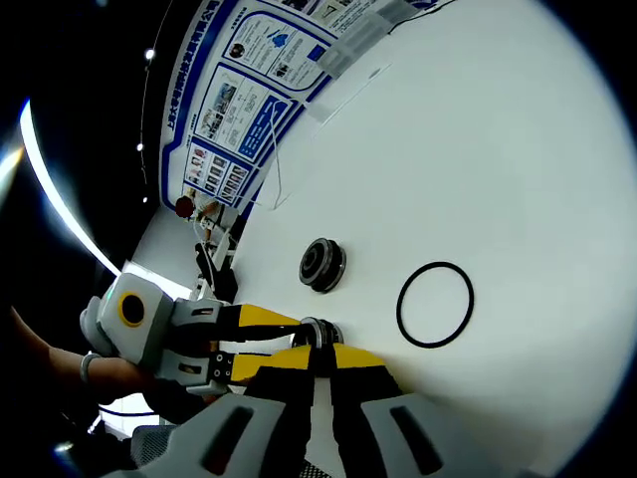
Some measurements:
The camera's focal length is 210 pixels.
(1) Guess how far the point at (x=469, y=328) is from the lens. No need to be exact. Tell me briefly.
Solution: Measured from the camera, the point at (x=469, y=328) is 3 in away.
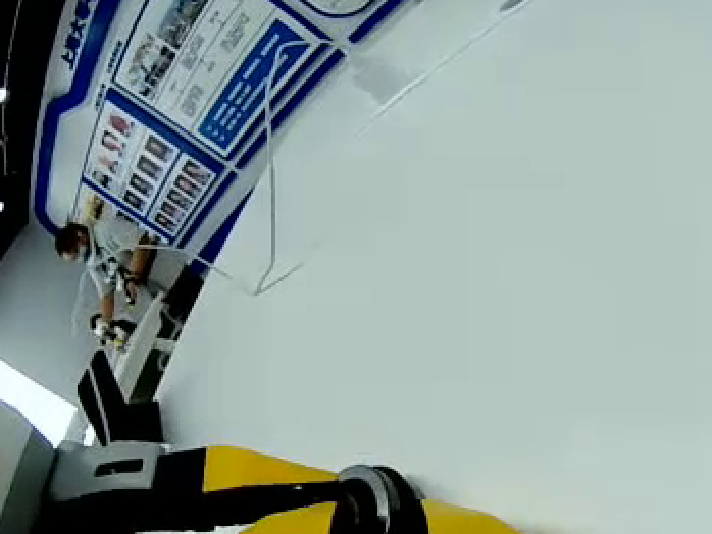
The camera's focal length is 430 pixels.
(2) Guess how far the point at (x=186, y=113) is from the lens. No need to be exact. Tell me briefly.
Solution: Measured from the camera, the point at (x=186, y=113) is 101 in away.
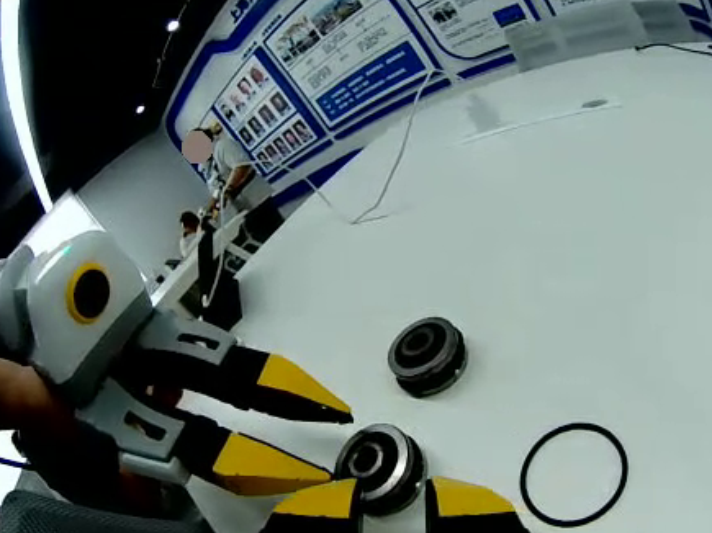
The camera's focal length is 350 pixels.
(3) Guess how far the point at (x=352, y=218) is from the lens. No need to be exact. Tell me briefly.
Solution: Measured from the camera, the point at (x=352, y=218) is 20 in away.
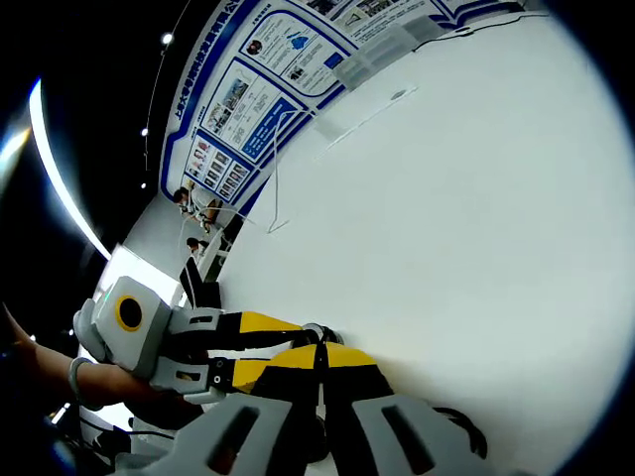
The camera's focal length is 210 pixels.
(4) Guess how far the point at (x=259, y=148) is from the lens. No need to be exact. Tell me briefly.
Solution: Measured from the camera, the point at (x=259, y=148) is 96 in away.
